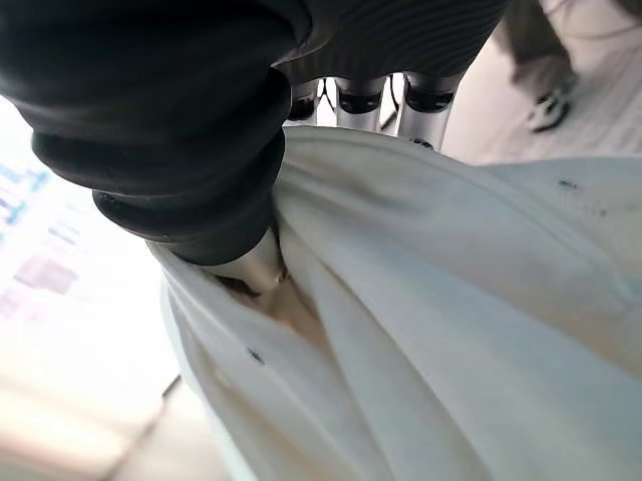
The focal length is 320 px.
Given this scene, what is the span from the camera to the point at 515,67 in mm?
876

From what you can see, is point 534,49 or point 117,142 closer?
point 117,142

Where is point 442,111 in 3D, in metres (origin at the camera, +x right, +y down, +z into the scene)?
(0.047, -0.051, 0.112)

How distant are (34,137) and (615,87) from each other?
3.731 feet

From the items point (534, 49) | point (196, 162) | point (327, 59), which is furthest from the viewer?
point (534, 49)

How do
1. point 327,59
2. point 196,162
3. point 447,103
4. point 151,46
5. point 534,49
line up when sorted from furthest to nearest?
1. point 534,49
2. point 447,103
3. point 327,59
4. point 196,162
5. point 151,46

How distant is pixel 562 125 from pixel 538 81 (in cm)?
15.5

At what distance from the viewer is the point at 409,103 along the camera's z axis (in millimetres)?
107

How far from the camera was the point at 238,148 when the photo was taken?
0.210ft

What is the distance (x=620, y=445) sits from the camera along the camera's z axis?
99mm

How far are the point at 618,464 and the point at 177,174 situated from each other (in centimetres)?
15.5

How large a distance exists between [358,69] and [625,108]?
0.986m

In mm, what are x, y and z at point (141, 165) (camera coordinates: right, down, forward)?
(-31, -16, 57)

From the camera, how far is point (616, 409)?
103mm

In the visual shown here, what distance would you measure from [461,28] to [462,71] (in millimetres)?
29

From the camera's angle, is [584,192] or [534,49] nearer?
[584,192]

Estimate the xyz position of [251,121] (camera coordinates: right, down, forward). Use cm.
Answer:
(-1.1, -2.6, 6.1)

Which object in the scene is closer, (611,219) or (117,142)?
(117,142)

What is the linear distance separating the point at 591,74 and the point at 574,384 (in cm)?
112.1

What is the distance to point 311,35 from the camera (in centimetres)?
6.3

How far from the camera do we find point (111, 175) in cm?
6.0

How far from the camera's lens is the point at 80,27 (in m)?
0.035

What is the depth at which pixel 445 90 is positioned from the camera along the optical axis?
105 millimetres
